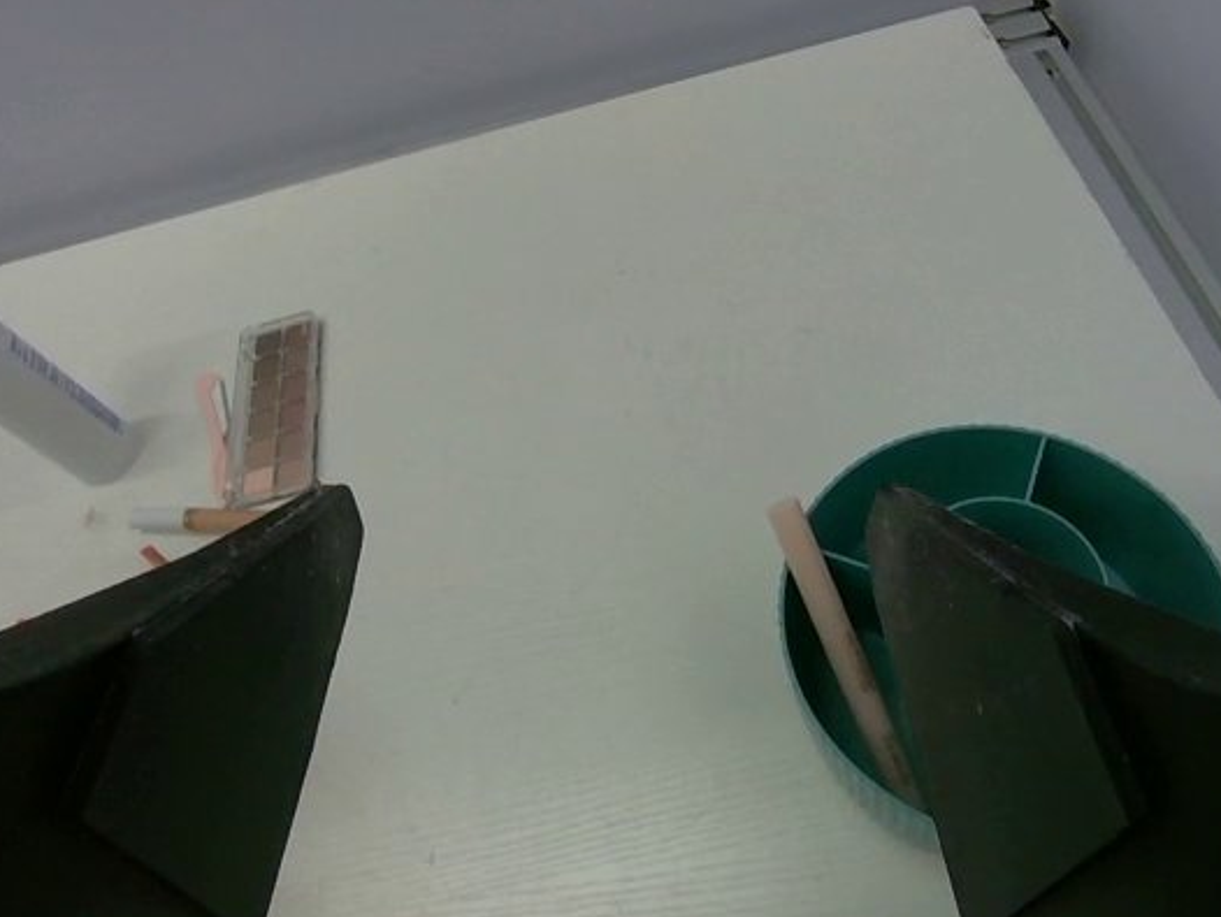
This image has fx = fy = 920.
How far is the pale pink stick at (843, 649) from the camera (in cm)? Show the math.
Physical size ≈ 10.9 cm
Opposite edges: (780, 501), (907, 800)
Size in the image = √((907 - 780)² + (800 - 501)²) = 325 px
Depth = focal length · physical size / size in the image = 920 · 10.9 / 325 = 30.9 cm
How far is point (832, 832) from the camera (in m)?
0.368
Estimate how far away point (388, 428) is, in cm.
53.5
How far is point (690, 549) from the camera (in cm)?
45.1
